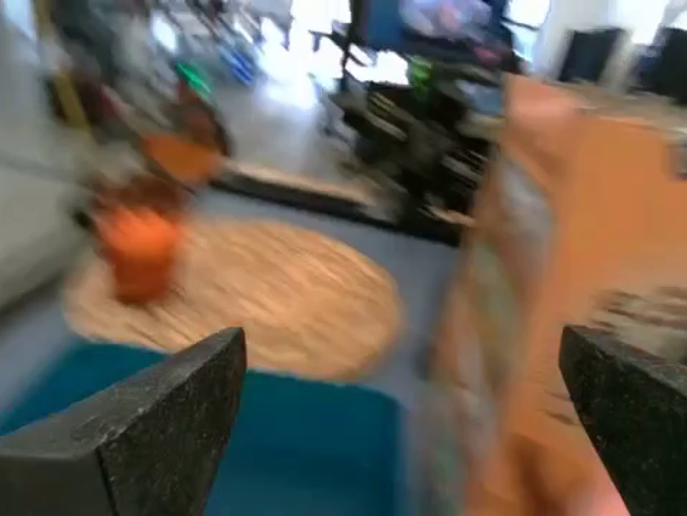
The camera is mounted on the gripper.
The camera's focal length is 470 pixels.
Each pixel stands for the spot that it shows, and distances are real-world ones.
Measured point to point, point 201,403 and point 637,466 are 7.7 cm apart.
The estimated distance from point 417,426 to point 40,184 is 261.7 cm.
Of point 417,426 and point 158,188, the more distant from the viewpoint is point 158,188.
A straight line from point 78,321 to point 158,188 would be 15.1 cm long.
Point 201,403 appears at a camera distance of 8.0 cm.
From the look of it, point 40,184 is 241.7 cm from the camera.
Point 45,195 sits 232.2 cm from the camera.
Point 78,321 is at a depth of 44.5 cm.
